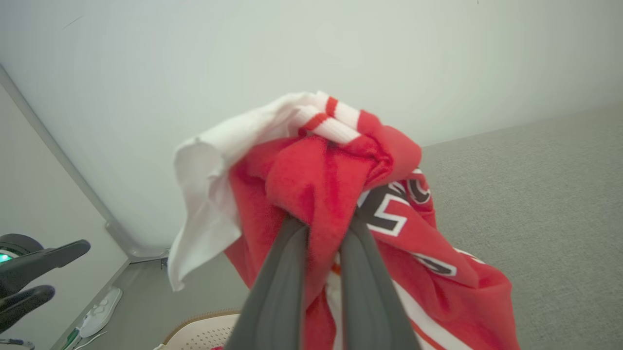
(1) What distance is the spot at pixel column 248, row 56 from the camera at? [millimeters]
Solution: Maybe 617 mm.
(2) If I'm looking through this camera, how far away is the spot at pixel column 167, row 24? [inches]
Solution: Looks like 23.1 in.
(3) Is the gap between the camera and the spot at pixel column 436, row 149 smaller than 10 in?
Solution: Nope.
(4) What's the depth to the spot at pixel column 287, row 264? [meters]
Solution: Estimated at 0.070 m.
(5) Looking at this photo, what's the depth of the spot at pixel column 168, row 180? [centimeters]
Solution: The camera is 81.0 cm from the spot at pixel column 168, row 180.
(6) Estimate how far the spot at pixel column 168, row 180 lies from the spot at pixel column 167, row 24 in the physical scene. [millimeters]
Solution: Straight line: 470 mm.
